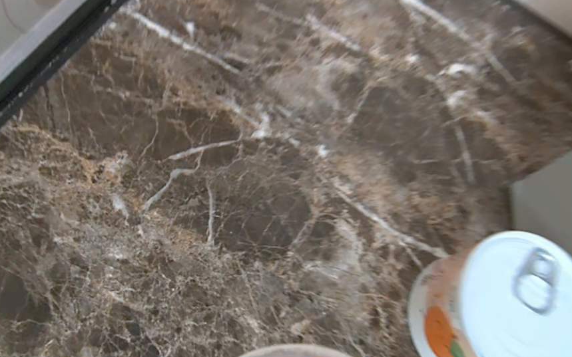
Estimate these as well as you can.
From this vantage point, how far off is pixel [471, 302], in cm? 21.9 centimeters
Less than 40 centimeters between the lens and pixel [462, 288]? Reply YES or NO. YES
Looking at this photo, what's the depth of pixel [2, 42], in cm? 32.9 centimeters
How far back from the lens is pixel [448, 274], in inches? 9.5 inches
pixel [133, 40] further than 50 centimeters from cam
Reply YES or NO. NO
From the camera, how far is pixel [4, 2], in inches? 12.2 inches
